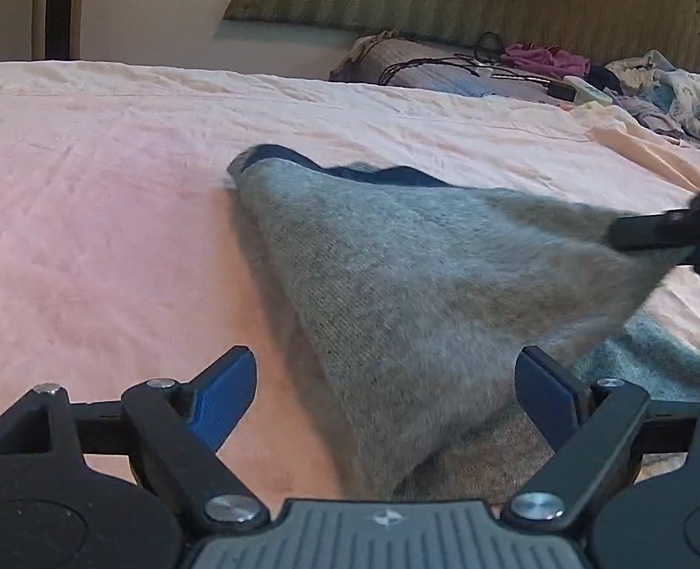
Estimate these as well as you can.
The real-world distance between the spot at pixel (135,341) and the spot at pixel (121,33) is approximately 134.1 cm.
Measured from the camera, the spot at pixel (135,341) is 23.8 cm away.
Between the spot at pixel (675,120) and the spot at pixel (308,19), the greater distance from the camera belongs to the spot at pixel (308,19).
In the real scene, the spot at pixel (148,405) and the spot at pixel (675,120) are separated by 139.9 cm, point to point.
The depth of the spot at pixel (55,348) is 22.2 cm.
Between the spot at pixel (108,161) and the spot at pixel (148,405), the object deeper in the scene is the spot at pixel (108,161).
